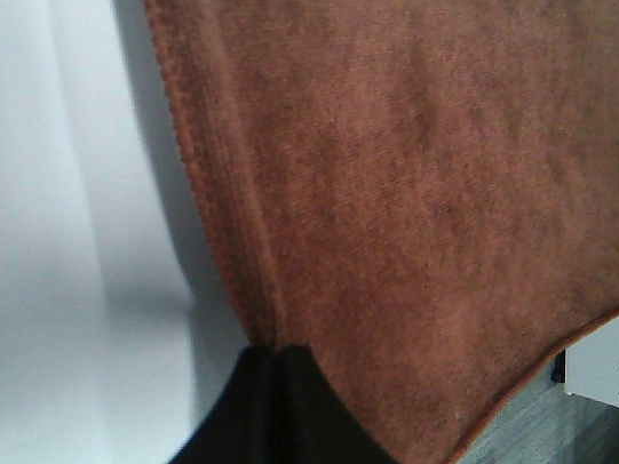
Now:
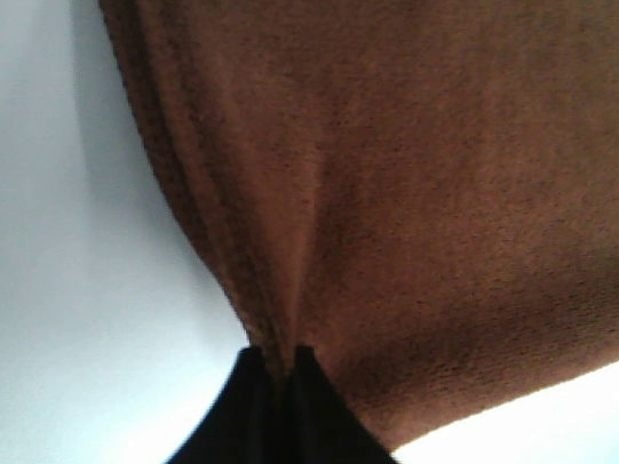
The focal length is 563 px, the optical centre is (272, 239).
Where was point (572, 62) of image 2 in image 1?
out of view
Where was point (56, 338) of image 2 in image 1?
out of view
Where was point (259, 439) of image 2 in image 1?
on the gripper
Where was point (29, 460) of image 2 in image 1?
out of view
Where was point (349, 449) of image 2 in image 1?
on the gripper
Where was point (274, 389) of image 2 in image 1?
on the gripper
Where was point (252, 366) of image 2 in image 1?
on the gripper
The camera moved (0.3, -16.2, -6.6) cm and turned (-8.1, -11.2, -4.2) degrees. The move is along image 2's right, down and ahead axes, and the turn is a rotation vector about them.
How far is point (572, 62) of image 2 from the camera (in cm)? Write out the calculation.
In image 1: out of view, so can't triangulate
Estimated depth ≈ 17.2 cm
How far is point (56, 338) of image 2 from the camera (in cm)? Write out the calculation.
In image 1: out of view, so can't triangulate
Estimated depth ≈ 13.7 cm
